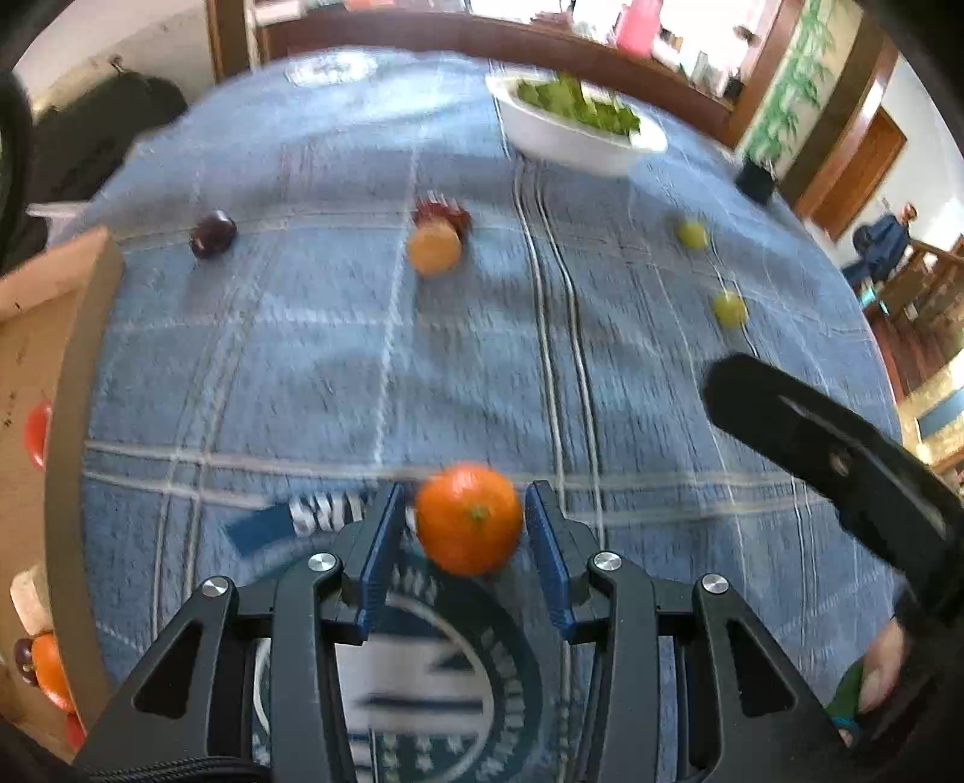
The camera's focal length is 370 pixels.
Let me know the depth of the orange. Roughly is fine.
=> ~0.10 meters
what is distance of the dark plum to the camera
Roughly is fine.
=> ~0.16 meters
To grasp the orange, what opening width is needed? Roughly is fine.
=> ~0.03 meters
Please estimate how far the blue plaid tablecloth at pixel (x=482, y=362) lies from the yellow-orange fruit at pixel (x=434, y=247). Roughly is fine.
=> ~0.06 meters
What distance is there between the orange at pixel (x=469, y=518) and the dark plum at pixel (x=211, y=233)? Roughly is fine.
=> ~0.19 meters
